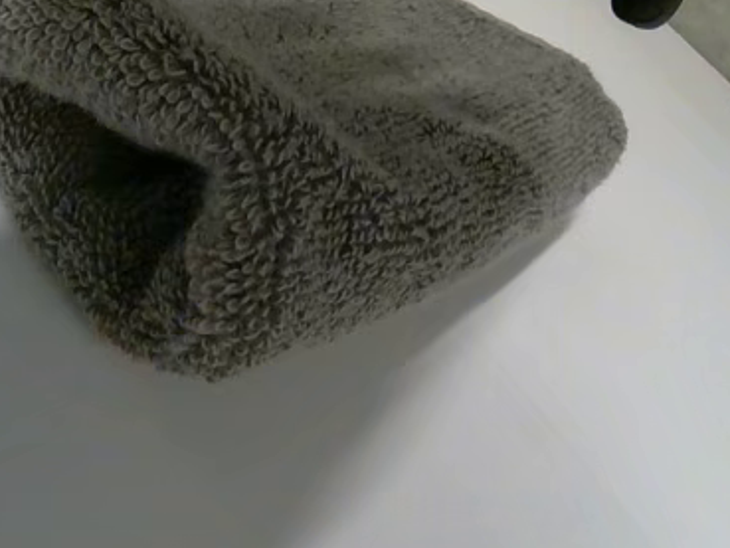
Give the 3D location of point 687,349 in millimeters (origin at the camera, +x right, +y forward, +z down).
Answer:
(137, 341, 31)

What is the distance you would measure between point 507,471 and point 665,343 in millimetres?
119

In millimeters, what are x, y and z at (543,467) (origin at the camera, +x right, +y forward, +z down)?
(58, 264, 63)

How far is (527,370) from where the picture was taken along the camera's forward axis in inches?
11.24

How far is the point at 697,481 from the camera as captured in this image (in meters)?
0.293

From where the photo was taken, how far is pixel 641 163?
44.3 cm

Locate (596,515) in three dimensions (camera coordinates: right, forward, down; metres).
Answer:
(0.075, 0.264, 0.078)

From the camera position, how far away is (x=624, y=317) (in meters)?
0.332

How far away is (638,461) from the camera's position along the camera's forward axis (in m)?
0.286

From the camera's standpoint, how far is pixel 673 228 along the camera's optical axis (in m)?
0.408

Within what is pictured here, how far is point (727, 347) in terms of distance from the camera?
0.357m

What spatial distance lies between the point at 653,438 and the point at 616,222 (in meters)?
0.118

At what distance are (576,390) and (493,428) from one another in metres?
0.046

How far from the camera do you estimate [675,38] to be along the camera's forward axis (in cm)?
64.6

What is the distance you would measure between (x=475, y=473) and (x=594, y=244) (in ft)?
0.485

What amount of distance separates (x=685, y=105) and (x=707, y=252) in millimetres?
184

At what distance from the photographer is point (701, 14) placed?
25.66 inches
